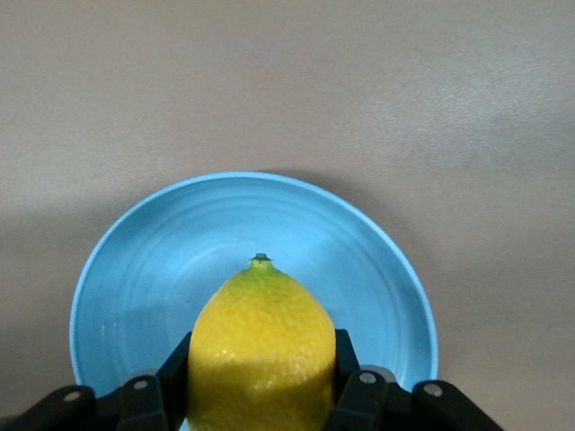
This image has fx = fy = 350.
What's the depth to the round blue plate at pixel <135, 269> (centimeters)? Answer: 19.7 centimeters
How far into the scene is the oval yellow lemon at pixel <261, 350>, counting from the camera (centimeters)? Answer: 11.1 centimeters
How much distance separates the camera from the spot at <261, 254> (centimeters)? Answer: 15.7 centimeters
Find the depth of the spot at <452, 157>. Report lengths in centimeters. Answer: 18.5 centimeters
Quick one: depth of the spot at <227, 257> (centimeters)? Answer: 19.8 centimeters
